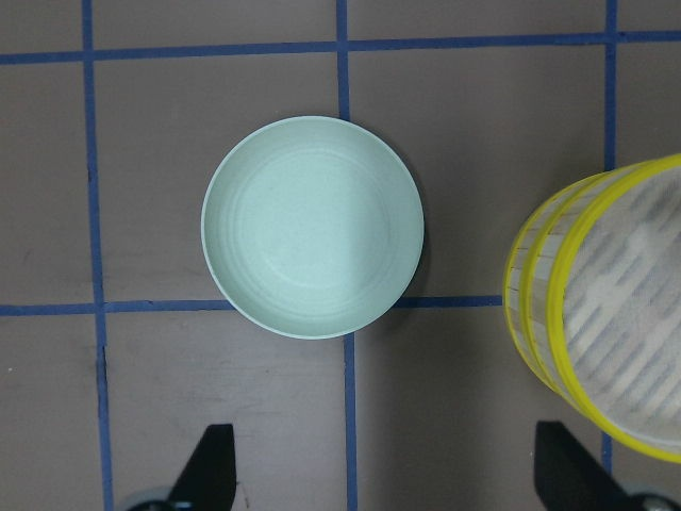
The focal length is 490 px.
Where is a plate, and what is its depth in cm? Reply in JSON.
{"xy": [313, 212], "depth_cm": 46.4}
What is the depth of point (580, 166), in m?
0.45
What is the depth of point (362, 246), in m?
0.46
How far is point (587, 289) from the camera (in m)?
0.37
